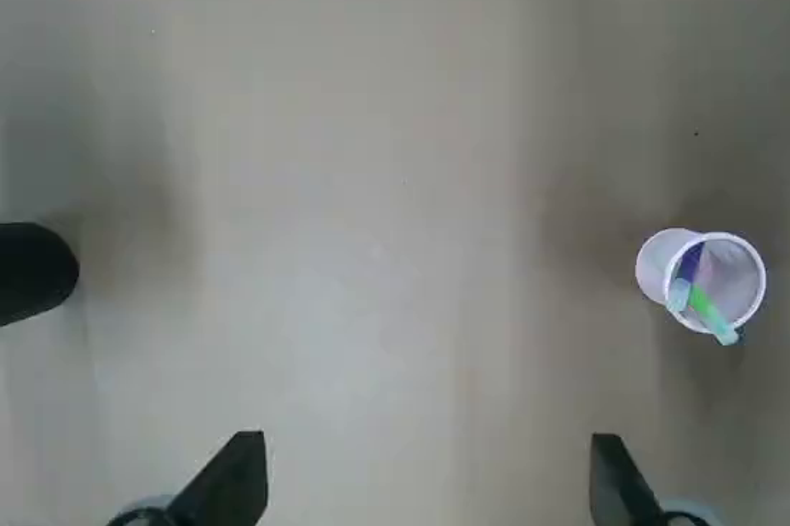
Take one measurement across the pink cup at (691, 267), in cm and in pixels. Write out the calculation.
Actual span: about 11.9 cm
Edge pixels: (640, 251), (764, 290)
Apparent span = sqrt((764 - 640)^2 + (290 - 251)^2) = 130 px
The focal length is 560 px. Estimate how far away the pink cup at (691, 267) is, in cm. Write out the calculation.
Distance from the camera = focal length * actual span / apparent span = 560 * 11.9 / 130 = 51.3 cm
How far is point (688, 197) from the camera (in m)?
0.570
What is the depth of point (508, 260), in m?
0.580
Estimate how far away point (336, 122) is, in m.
0.558
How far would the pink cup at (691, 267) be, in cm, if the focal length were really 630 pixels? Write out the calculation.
Distance from the camera = focal length * actual span / apparent span = 630 * 11.9 / 130 = 57.7 cm
